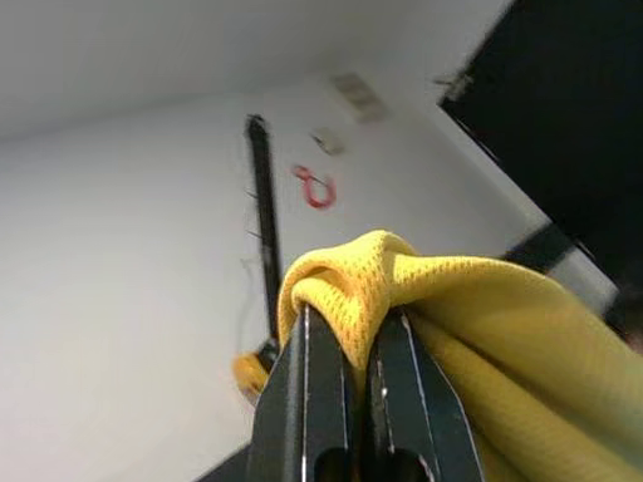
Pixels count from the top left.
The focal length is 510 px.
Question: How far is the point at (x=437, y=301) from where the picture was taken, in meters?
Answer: Approximately 0.096 meters.

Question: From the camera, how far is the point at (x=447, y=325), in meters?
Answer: Approximately 0.090 meters.

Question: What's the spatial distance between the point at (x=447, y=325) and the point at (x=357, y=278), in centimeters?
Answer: Approximately 1.8 centimeters.

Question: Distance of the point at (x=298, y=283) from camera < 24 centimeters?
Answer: Yes.

